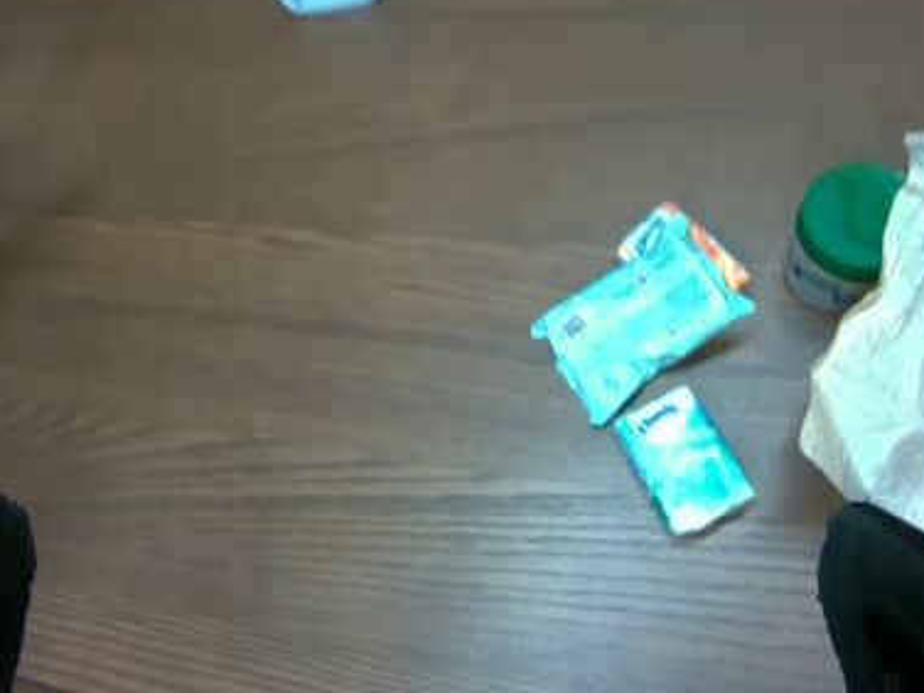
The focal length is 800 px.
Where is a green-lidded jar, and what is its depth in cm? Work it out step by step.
Pixel: (846, 210)
Endpoints: (821, 308), (859, 163)
Apparent size = sqrt((859 - 821)**2 + (308 - 163)**2) = 150 px
Real size ~ 9.0 cm
Depth = focal length * real size / apparent size = 800 * 9.0 / 150 = 48.0 cm
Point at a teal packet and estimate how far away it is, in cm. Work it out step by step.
Pixel: (677, 448)
Endpoints: (651, 403), (718, 520)
Apparent size = sqrt((718 - 651)**2 + (520 - 403)**2) = 135 px
Real size ~ 7.5 cm
Depth = focal length * real size / apparent size = 800 * 7.5 / 135 = 44.4 cm
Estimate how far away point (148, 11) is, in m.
0.788
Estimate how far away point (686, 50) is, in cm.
60.8
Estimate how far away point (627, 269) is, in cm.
50.4
